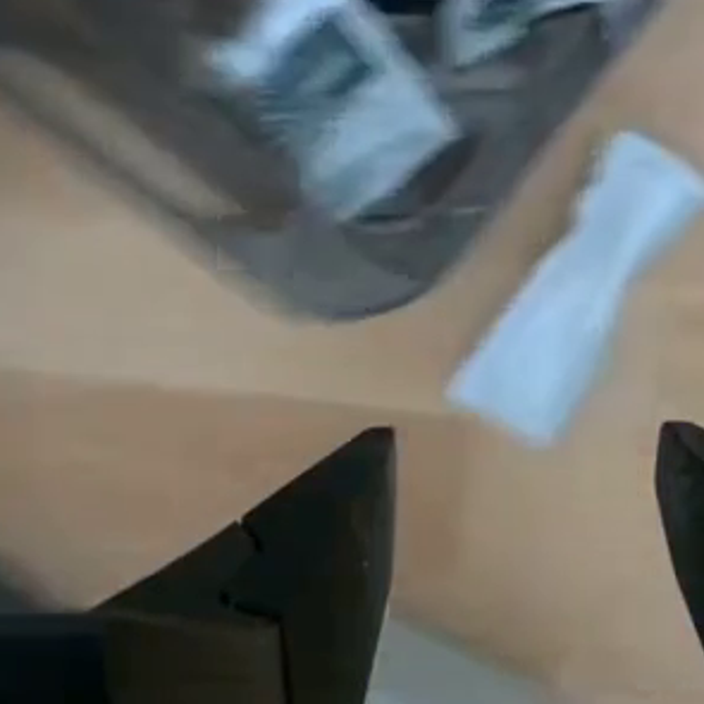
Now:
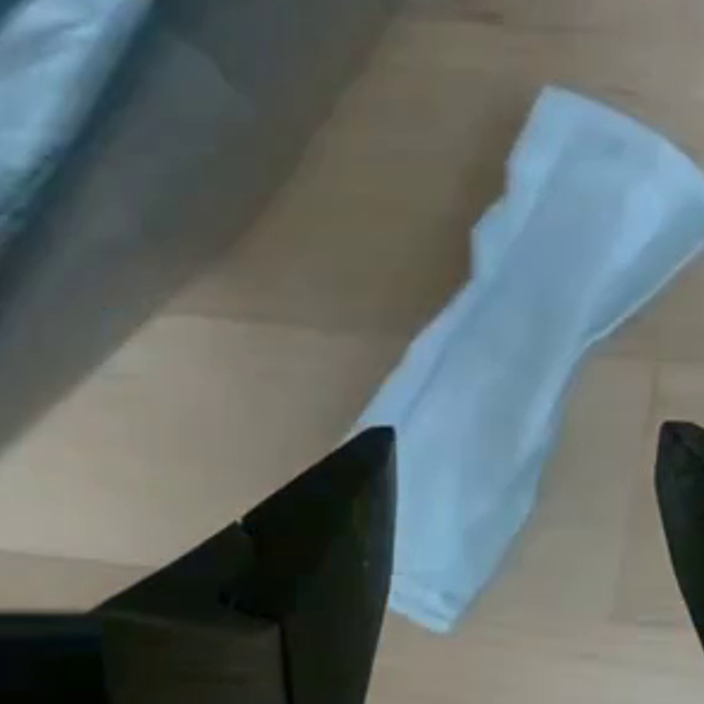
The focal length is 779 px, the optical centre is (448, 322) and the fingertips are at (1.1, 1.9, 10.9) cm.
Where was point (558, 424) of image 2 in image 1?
[614, 315]
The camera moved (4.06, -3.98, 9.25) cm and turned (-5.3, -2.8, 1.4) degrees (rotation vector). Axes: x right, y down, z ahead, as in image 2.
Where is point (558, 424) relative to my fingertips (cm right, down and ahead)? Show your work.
In image 1: (614, 315)
Lens distortion: small
With the camera's turn undone = (614, 315) rotated by (5.3, 2.8, -1.4) degrees = (654, 238)
Disparity in y = 238 − 424 = -186 px
Pixels from centre = 238 − 322 = -84 px
Depth = (focal length × move down − pixels from centre × move ahead) ÷ disparity = (779 × (-3.98) − (-84) × 9.25) ÷ (-186) = (-3100.42 − (-777)) ÷ (-186) = -2323.42 ÷ (-186) = 12.5 cm
Right of the camera = (x − centre x) × depth ÷ focal length = (558 − 448) × 12.5 ÷ 779 = 1.8 cm
Down from the camera = (y − centre y) × depth ÷ focal length = (424 − 322) × 12.5 ÷ 779 = 1.6 cm
Offset = (right, down, depth) − fingertips = (1.8, 1.6, 12.5) − (1.1, 1.9, 10.9) = (0.7, -0.3, 1.6) cm
Would closing now pinch that exact spot? no
